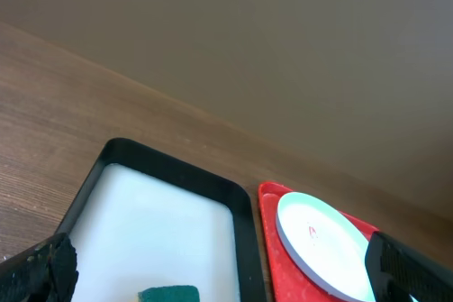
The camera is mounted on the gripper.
Input: moving the gripper right: does that increase its distance from the red tray seen at (297, 293)? Answer yes or no.
Output: No.
Input: which way does the red tray seen at (297, 293) move in the image to get to the white plate seen at (325, 243), up or down?
Output: up
Input: Tell me: right or left, which direction moves the gripper toward the white plate seen at (325, 243)?
Output: right
